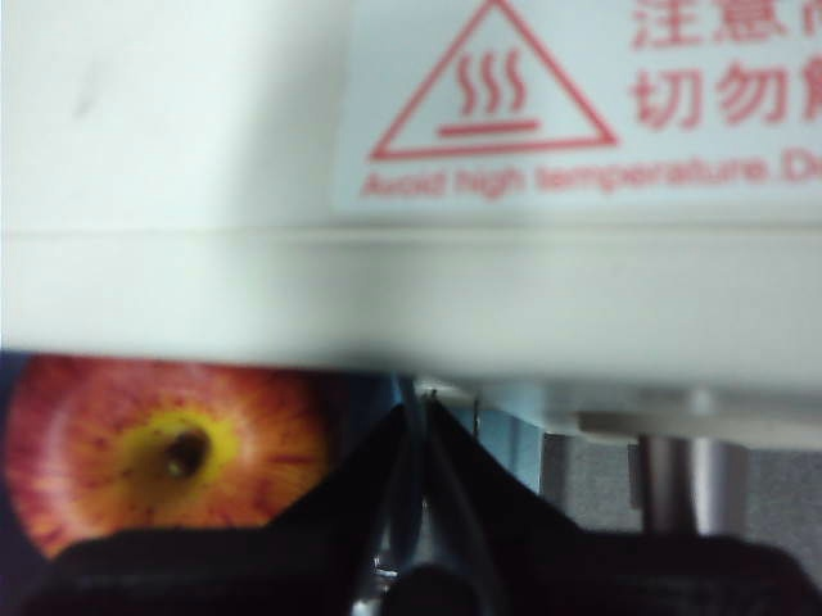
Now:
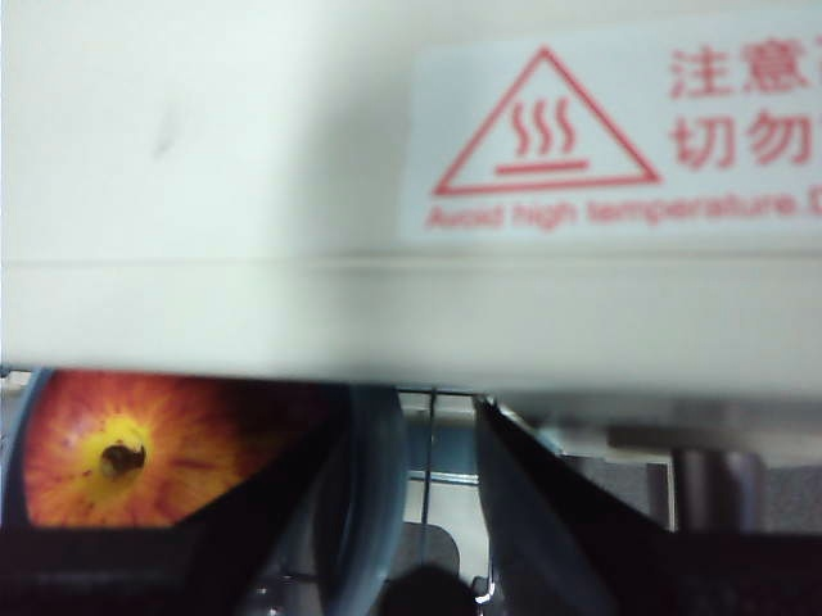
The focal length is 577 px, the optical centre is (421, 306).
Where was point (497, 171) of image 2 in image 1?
[440, 132]
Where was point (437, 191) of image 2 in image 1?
[374, 155]
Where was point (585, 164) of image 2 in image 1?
[535, 125]
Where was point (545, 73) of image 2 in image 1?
[495, 21]
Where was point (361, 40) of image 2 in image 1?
out of view
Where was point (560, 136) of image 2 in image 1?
[510, 93]
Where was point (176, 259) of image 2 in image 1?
[98, 230]
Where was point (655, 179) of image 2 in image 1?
[612, 140]
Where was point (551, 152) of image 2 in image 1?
[499, 110]
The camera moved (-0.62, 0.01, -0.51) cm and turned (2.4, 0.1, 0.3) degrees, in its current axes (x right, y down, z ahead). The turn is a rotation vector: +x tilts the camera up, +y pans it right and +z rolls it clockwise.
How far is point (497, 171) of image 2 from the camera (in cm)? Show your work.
In image 1: (440, 132)
Lens distortion: small
Without the rotation = (440, 132) rotated by (-2.4, -0.1, -0.3) degrees = (438, 158)
Shift in x = 438 - 497 = -59 px
Pixels from centre = 438 - 421 = 17 px
Depth = (focal length * move right - pixels from centre * move ahead) / shift = (577 * (-0.62) - 17 * (-0.51)) / (-59) = (-357.74 - (-8.67)) / (-59) = -349.07 / (-59) = 5.9 cm
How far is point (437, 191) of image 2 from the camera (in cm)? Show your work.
In image 1: (374, 155)
Lens distortion: small
Without the rotation = (374, 155) rotated by (-2.4, -0.1, -0.3) degrees = (373, 181)
Shift in x = 373 - 437 = -64 px
Pixels from centre = 373 - 421 = -48 px
Depth = (focal length * move right - pixels from centre * move ahead) / shift = (577 * (-0.62) - (-48) * (-0.51)) / (-64) = (-357.74 - 24.48) / (-64) = -382.22 / (-64) = 6.0 cm
